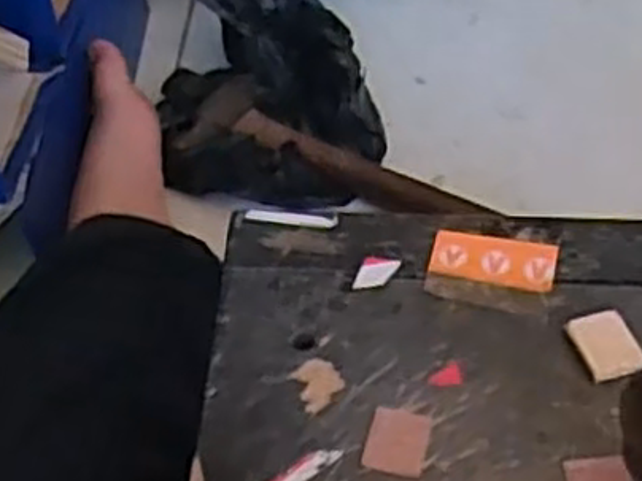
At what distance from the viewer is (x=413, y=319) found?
39.4cm

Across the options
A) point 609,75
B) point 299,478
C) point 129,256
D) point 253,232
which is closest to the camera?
point 299,478

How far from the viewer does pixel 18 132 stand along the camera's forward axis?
595mm

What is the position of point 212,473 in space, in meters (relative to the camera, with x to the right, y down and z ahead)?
(-0.035, 0.075, 0.350)

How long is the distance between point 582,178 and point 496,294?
0.355 metres

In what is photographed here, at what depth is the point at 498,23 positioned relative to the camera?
84.4cm

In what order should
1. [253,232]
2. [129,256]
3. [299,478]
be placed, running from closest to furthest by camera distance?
[299,478] → [253,232] → [129,256]

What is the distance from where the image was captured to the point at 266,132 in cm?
74.0

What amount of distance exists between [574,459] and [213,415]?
0.119 m

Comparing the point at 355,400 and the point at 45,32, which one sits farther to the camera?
the point at 45,32

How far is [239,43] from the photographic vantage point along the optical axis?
2.604ft

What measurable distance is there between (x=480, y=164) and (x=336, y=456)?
1.398 feet

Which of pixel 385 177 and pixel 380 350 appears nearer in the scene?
pixel 380 350

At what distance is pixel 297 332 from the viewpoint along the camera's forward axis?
390 mm

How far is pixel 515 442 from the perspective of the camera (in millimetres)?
357

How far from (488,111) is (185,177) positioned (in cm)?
22.8

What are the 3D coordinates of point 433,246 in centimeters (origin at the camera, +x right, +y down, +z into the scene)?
(4.3, 0.2, 41.8)

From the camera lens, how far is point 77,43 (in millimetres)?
679

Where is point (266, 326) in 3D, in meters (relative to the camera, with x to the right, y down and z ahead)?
(-0.020, 0.031, 0.392)

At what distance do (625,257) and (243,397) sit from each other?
0.501 feet

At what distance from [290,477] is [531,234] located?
14.0cm

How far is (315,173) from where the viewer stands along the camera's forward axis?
0.719 m
